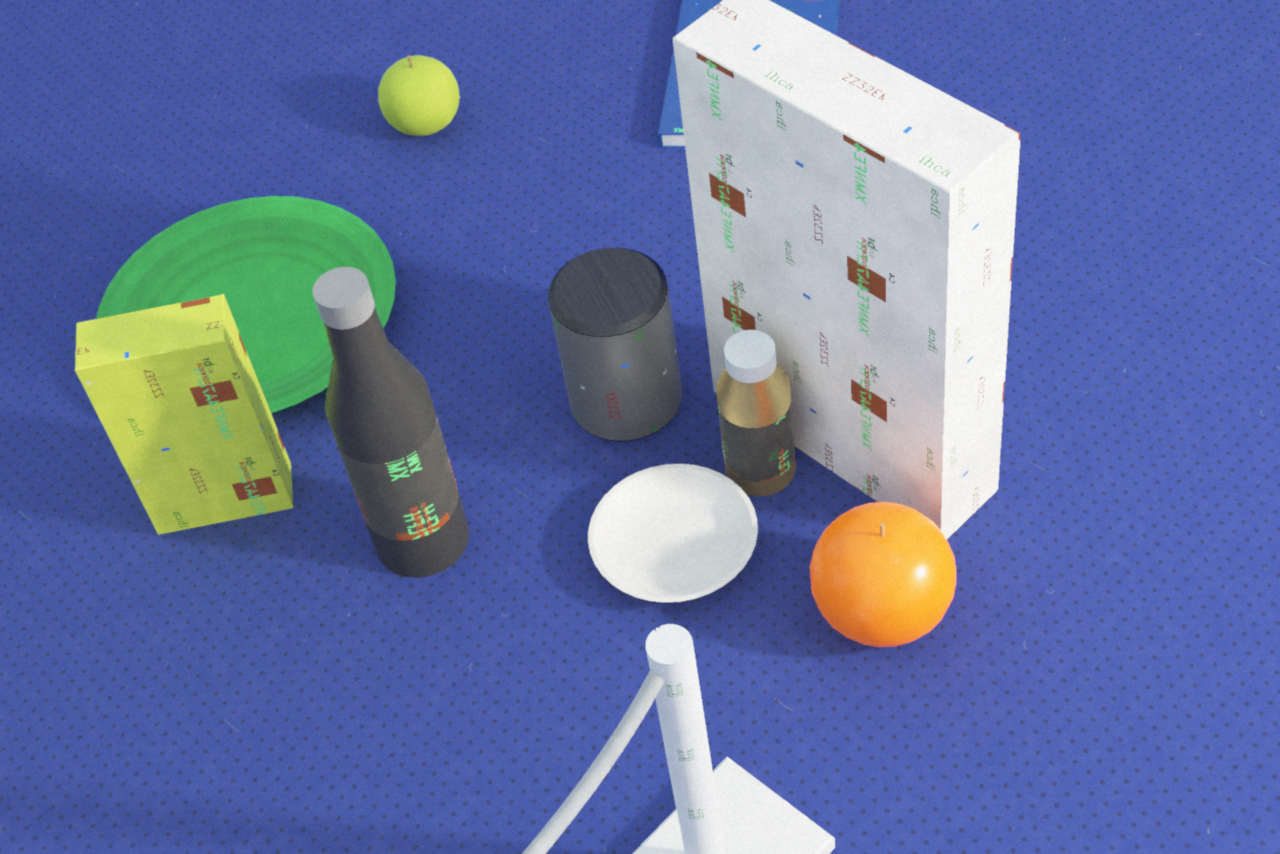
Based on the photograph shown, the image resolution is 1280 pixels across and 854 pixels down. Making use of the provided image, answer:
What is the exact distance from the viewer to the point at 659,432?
4.114 ft

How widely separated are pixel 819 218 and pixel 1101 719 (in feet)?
1.061

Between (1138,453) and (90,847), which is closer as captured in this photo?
(90,847)

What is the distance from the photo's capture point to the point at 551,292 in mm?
1192

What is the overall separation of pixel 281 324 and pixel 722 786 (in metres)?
0.483

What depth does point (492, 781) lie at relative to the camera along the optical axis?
1106 millimetres

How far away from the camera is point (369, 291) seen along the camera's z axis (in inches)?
41.09

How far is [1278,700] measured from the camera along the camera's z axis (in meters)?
1.086

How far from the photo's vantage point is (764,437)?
1168 mm

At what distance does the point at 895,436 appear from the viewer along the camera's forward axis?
3.718 feet

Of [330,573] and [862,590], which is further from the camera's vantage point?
[330,573]

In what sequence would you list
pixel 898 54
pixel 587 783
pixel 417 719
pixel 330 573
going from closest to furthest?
pixel 587 783, pixel 417 719, pixel 330 573, pixel 898 54

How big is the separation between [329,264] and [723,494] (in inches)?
14.01

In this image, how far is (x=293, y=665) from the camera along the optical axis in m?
1.170

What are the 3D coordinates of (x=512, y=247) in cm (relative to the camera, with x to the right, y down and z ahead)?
(-9.0, -12.7, 137.4)

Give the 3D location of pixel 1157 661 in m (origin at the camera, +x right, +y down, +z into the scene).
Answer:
(0.296, 0.134, 1.110)

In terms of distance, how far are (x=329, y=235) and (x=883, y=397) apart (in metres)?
0.462
